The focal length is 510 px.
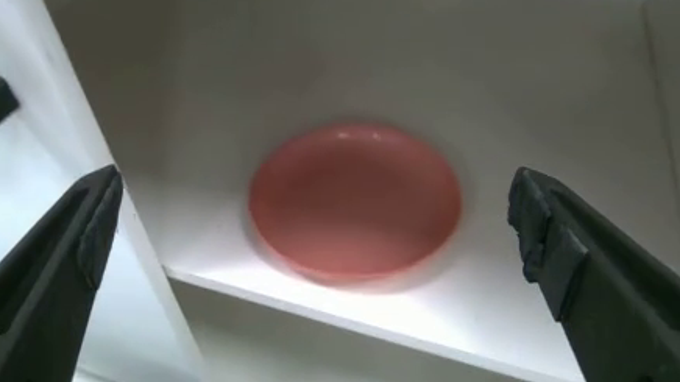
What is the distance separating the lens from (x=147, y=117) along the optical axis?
18.60 inches

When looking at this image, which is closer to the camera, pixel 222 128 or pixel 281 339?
pixel 222 128

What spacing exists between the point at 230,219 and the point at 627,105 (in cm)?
34.5

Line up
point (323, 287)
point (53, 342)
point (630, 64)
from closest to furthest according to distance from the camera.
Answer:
point (53, 342), point (323, 287), point (630, 64)

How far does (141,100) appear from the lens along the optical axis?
49.0 cm

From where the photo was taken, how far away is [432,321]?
13.26 inches

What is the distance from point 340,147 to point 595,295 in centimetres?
34.8

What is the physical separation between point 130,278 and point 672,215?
0.389m

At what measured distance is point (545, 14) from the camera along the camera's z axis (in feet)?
1.782

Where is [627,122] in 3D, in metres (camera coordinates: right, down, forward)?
(0.233, -0.056, 0.441)

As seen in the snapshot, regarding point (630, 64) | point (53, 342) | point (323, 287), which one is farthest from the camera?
point (630, 64)

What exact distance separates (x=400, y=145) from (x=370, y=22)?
0.185m

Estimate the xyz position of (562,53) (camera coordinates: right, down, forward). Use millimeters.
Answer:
(207, -129, 503)

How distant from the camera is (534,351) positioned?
32.5cm

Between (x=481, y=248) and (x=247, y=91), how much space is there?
262 mm

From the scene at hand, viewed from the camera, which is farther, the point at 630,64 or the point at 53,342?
the point at 630,64

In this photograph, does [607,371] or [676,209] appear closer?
[607,371]

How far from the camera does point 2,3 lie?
0.193 metres

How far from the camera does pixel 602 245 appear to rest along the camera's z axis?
0.329 ft

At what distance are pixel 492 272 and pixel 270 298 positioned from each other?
0.499ft

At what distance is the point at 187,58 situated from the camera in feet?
1.737

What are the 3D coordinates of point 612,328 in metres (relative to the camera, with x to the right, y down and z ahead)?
(0.046, 0.023, 0.091)

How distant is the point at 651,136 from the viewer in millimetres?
430
